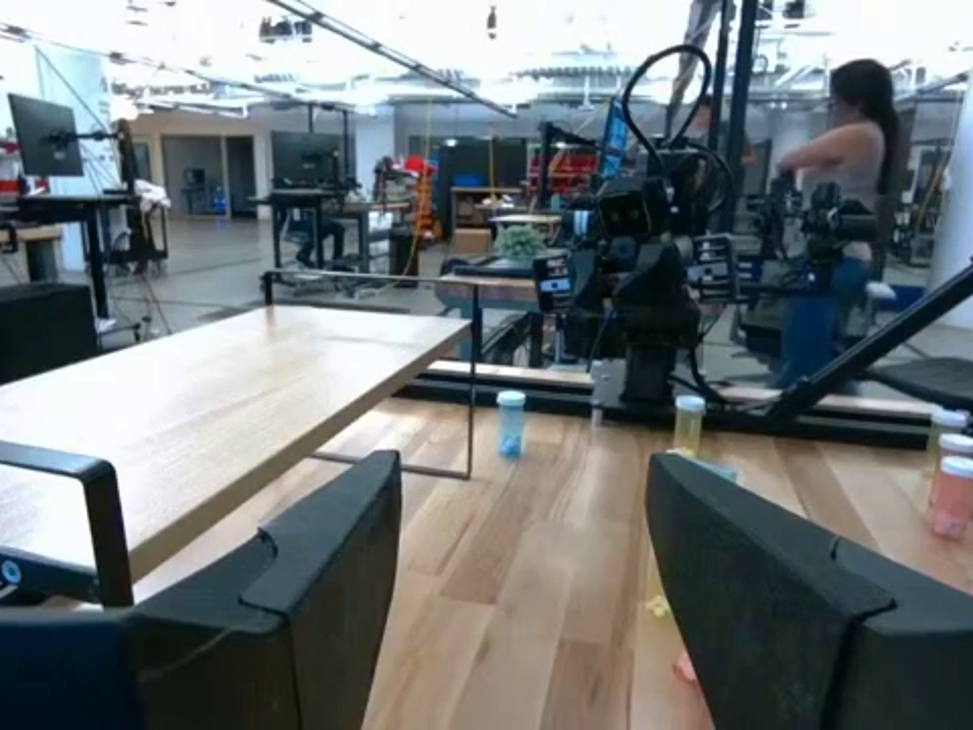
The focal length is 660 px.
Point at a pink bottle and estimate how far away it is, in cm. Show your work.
Position in the image: (951, 503)
Edge pixels: (943, 536), (963, 458)
Size in pixels = √((963 − 943)² + (536 − 458)²) = 81 px
Actual size ≈ 6.5 cm
Distance = focal length × actual size ÷ size in pixels = 660 × 6.5 ÷ 81 = 53.0 cm
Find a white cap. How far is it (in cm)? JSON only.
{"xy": [965, 467], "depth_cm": 49.4}
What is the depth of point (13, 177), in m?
3.30
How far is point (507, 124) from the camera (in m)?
4.24
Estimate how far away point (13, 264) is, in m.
3.65
